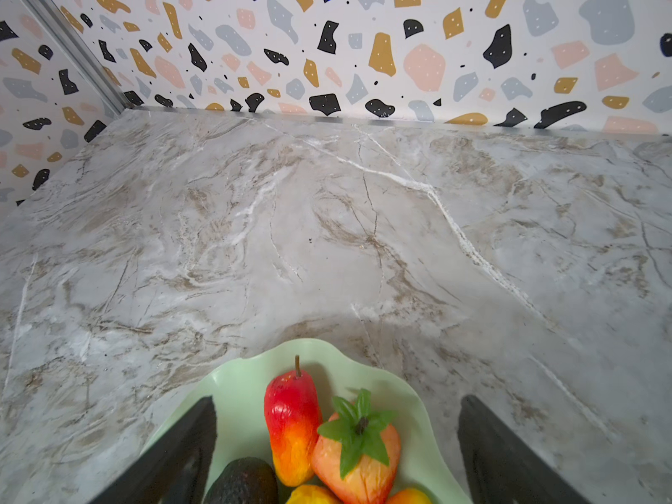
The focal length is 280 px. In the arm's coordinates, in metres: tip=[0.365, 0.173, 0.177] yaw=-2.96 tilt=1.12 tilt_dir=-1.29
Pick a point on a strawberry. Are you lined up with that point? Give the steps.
Strawberry: pixel (357, 452)
Going straight down, the gripper lands at: (363, 437)
Gap right in the image ~ -0.004 m
Gap up in the image ~ -0.007 m
Image right, in the arm's axes = (cos(yaw), sin(yaw)) = (cos(-2.96), sin(-2.96)) = (-0.984, -0.181)
Image up, in the arm's axes = (-sin(yaw), cos(yaw)) = (0.181, -0.984)
Move = gap right * image right + gap up * image up = -0.004 * (-0.984, -0.181) + (-0.007) * (0.181, -0.984) = (0.003, 0.008) m
New position = tip + move = (0.365, 0.173) + (0.003, 0.008) = (0.368, 0.181) m
Length of the move = sqrt(0.003**2 + 0.008**2) = 0.009 m
Lined up (within 0.02 m)? 0.009 < 0.02, so yes
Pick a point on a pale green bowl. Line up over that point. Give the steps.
Pale green bowl: pixel (236, 382)
Going straight down, the gripper lands at: (363, 437)
Gap right in the image ~ -0.097 m
Gap up in the image ~ 0.037 m
Image right, in the arm's axes = (cos(yaw), sin(yaw)) = (cos(-2.96), sin(-2.96)) = (-0.984, -0.181)
Image up, in the arm's axes = (-sin(yaw), cos(yaw)) = (0.181, -0.984)
Move = gap right * image right + gap up * image up = -0.097 * (-0.984, -0.181) + 0.037 * (0.181, -0.984) = (0.102, -0.019) m
New position = tip + move = (0.365, 0.173) + (0.102, -0.019) = (0.467, 0.154) m
Length of the move = sqrt(0.102**2 + (-0.019)**2) = 0.104 m
Lined up before moving (within 0.02 m)? 0.104 >= 0.02, so no
